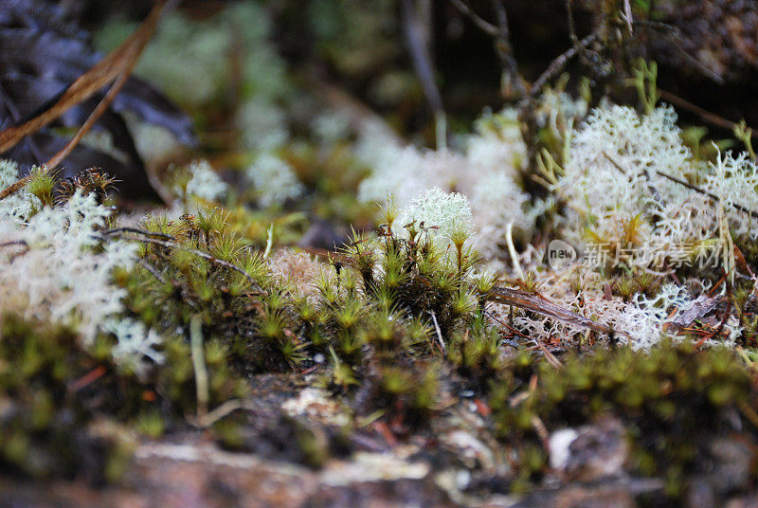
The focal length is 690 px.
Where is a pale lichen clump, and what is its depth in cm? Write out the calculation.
Pixel: (458, 176)
Opposite edges: (357, 154), (543, 207)
Apparent size = sqrt((543 - 357)^2 + (207 - 154)^2) = 193 px
True size: about 8.7 cm
Depth = focal length * true size / apparent size = 690 * 8.7 / 193 = 31.1 cm
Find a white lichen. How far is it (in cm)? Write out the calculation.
Pixel: (273, 180)
Opposite edges: (251, 165), (295, 197)
Apparent size = sqrt((295 - 251)^2 + (197 - 165)^2) = 54 px
True size: about 2.8 cm
Depth = focal length * true size / apparent size = 690 * 2.8 / 54 = 35.8 cm
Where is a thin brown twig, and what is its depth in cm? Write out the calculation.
Pixel: (201, 256)
Opposite edges: (102, 235), (265, 292)
Apparent size = sqrt((265 - 102)^2 + (292 - 235)^2) = 173 px
True size: about 5.2 cm
Depth = focal length * true size / apparent size = 690 * 5.2 / 173 = 20.7 cm
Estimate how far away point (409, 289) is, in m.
0.219
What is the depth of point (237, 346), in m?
0.199
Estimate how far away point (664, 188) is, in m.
0.246
